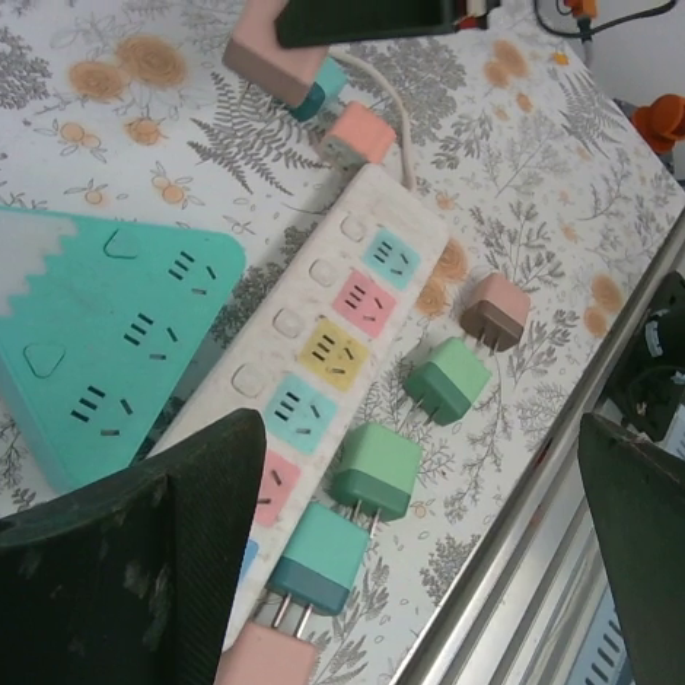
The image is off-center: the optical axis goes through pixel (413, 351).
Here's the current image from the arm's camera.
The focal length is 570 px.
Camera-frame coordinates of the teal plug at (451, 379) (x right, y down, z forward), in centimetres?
(2.4, 1.9, 36.9)
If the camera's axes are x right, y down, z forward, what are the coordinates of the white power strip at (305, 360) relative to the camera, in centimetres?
(-6.0, 0.5, 31.7)
